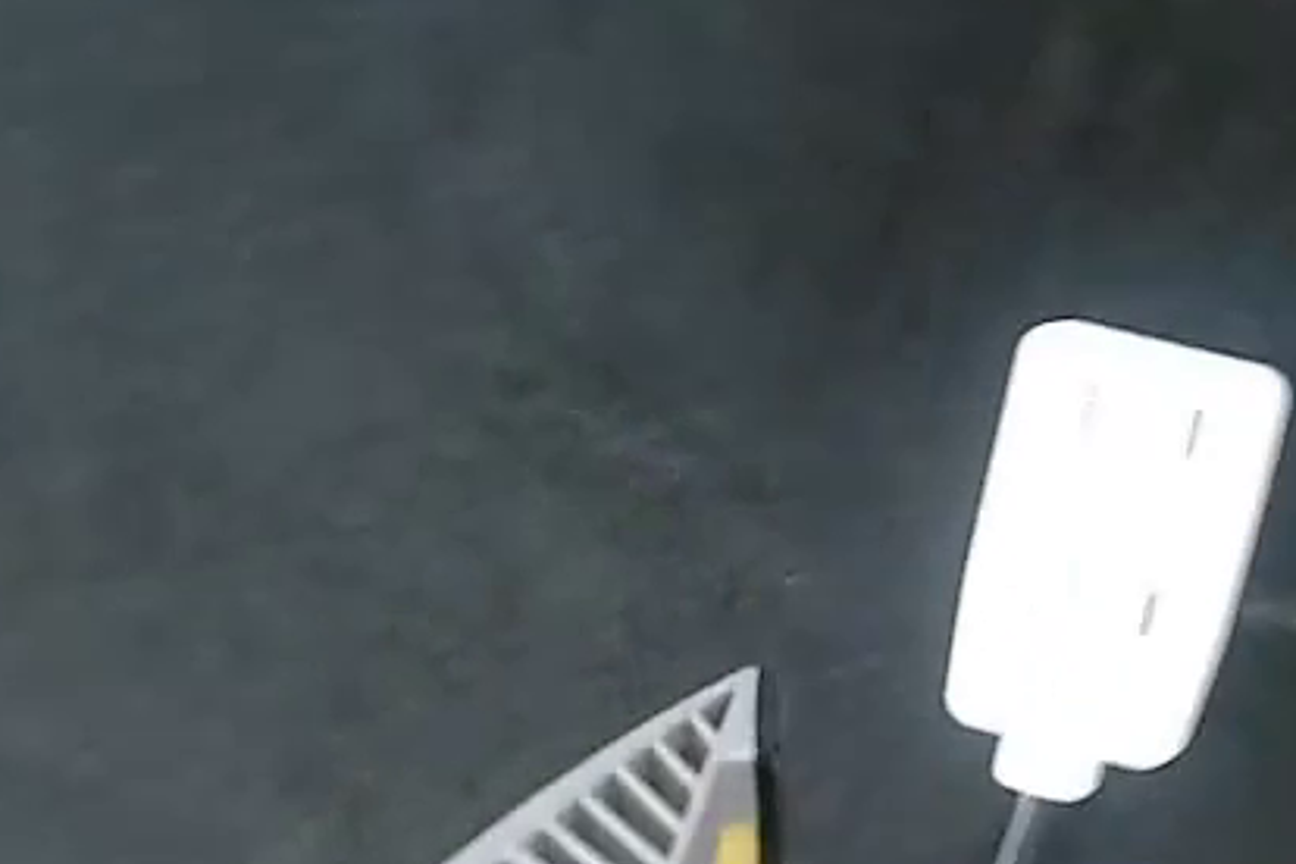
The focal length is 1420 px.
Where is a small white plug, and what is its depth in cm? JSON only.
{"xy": [1134, 455], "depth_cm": 16.4}
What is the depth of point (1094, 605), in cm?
16.7
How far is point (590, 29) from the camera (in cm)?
19.5
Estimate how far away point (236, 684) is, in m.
0.202
